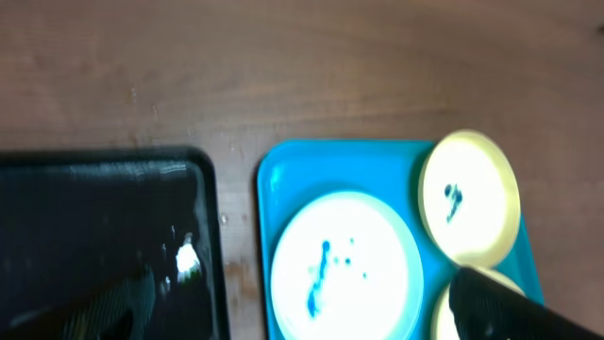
Report the point-to-point distance between the point at 454,143 and the blue plate at 344,264.
A. 23.2 centimetres
B. 16.5 centimetres
A.
Report the point-to-point distance between the point at 123,132 and the point at 527,153.
A. 61.1 centimetres
B. 115.1 centimetres
C. 17.2 centimetres
D. 32.5 centimetres
A.
Report the point-to-point distance between the point at 407,26 and the point at 417,121.
A. 15.6 centimetres
B. 7.3 centimetres
C. 3.4 centimetres
A.
Report the point-to-point distance between the point at 418,190 and the point at 104,264.
A. 34.7 centimetres
B. 16.9 centimetres
A.
the depth at the point at 123,132?
A. 16.1 centimetres
B. 28.9 centimetres
B.
Now determine: the point at 527,153 or the blue plate at 344,264, which is farther from the camera?
A. the point at 527,153
B. the blue plate at 344,264
A.
camera to the point at 417,121 distance pls
A. 31.6 centimetres
B. 44.2 centimetres
B.
i need the depth for the point at 407,26
A. 103.0 centimetres
B. 47.5 centimetres
B.
